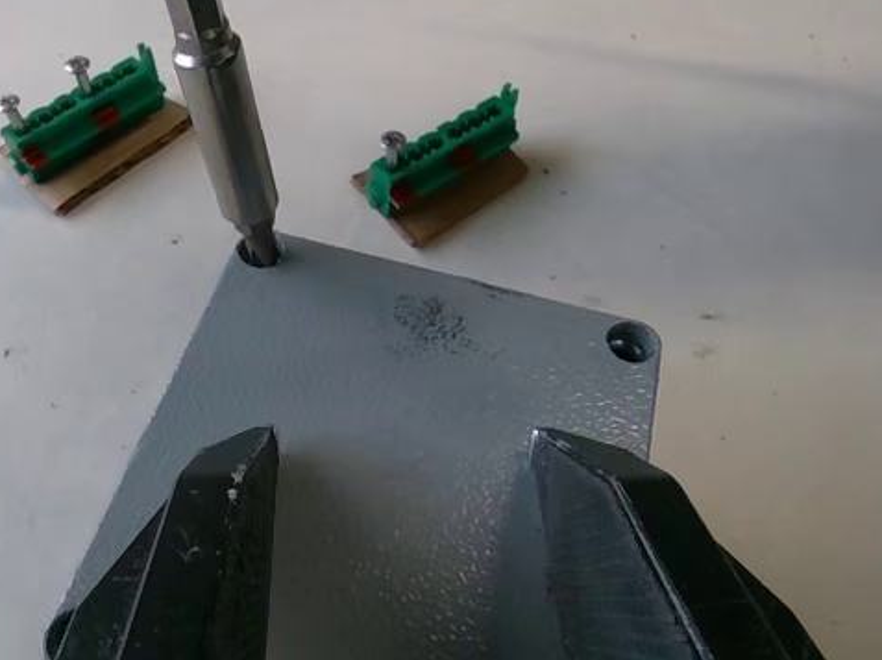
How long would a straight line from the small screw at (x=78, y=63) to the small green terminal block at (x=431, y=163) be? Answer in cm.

roughly 9.6 cm

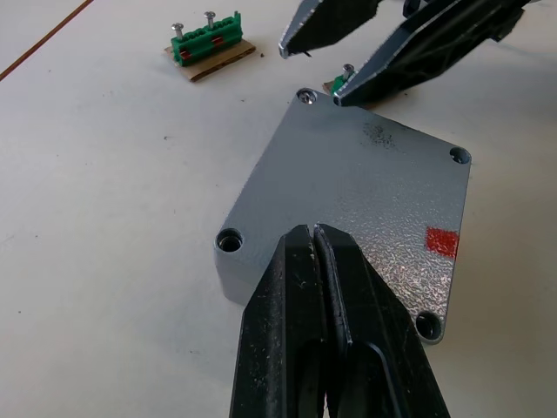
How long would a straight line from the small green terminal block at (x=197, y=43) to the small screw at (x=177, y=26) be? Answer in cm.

roughly 1.6 cm

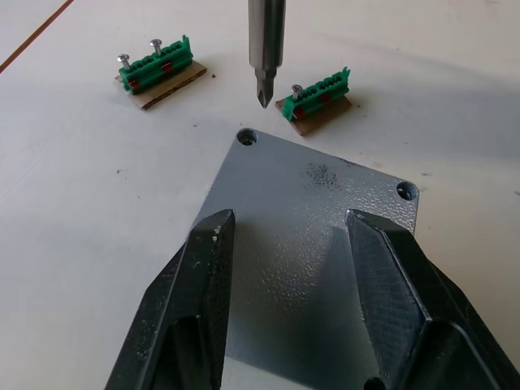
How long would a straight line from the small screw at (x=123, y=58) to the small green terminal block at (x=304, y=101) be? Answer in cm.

roughly 10.3 cm

